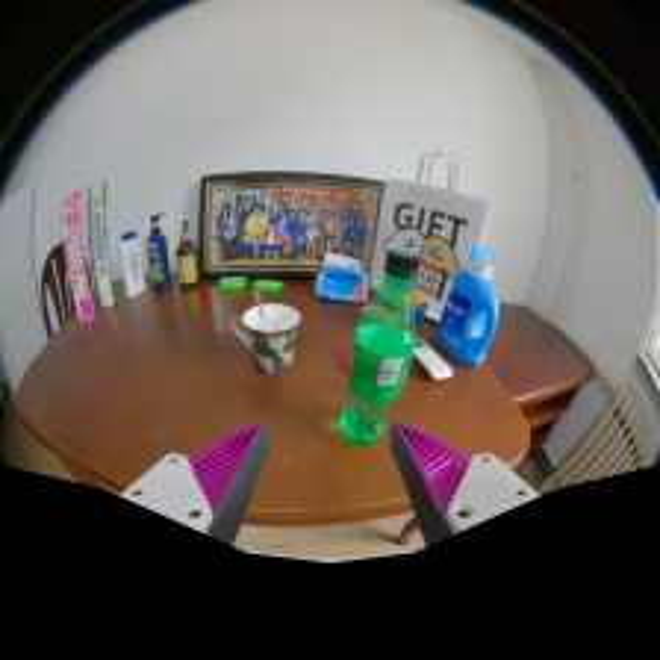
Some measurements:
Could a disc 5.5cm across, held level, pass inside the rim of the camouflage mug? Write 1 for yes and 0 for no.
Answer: 1
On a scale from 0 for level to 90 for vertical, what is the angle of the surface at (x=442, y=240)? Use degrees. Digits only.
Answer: 89
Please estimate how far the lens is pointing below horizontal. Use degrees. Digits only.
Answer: 31
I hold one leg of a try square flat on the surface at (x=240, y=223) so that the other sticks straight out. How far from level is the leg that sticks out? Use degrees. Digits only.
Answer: 11
